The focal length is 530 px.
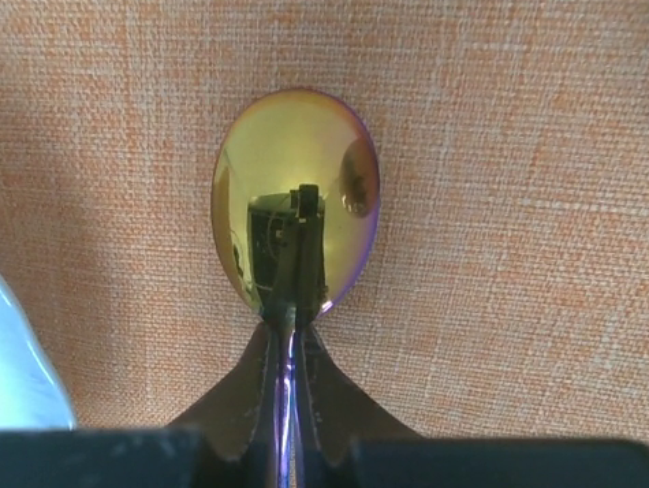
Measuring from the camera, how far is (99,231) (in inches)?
5.67

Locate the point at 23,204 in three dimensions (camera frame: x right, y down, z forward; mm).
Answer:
(-84, -11, 145)

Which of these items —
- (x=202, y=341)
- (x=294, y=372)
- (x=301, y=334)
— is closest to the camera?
(x=294, y=372)

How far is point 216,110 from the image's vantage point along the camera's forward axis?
0.128 metres

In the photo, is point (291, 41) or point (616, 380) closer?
point (291, 41)

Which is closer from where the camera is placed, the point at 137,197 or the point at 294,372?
the point at 294,372

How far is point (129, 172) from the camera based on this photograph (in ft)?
0.449

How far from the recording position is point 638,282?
132mm

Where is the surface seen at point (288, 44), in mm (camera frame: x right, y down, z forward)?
(-8, -44, 120)

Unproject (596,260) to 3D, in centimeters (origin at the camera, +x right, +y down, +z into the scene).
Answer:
(6.4, 0.4, 13.0)

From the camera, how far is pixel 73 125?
0.134 metres

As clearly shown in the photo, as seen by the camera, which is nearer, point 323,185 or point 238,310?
point 323,185

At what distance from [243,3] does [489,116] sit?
2.33 inches

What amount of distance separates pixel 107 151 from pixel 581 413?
0.475 feet

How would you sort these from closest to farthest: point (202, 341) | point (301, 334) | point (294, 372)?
point (294, 372)
point (301, 334)
point (202, 341)

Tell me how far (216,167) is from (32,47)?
55 mm

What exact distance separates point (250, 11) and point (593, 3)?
0.228 feet

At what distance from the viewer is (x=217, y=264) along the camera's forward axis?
0.145m

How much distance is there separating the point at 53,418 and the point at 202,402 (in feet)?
0.211

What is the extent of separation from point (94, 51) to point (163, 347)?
8.3 cm

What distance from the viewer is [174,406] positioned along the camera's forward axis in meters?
0.166

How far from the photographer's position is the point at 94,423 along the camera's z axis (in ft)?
0.565

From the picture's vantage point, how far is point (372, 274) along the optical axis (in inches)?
5.48
